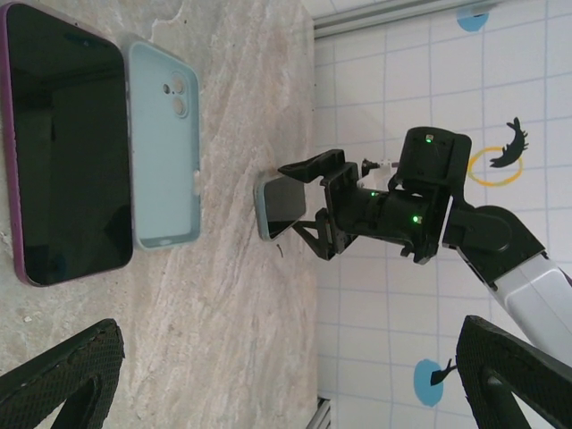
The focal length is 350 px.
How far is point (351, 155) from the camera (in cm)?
67.6
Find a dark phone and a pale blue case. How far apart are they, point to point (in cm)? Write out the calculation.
Dark phone: at (67, 143), depth ≈ 19.7 cm
Pale blue case: at (165, 153), depth ≈ 28.2 cm
Difference in the image plane ≈ 2.9 cm
Depth difference = 28.2 − 19.7 = 8.5 cm
Total distance = √(difference in the image plane² + depth difference²) = √(2.9² + 8.5²) = 9.0 cm
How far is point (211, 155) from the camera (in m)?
0.34
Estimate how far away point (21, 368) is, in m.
0.07
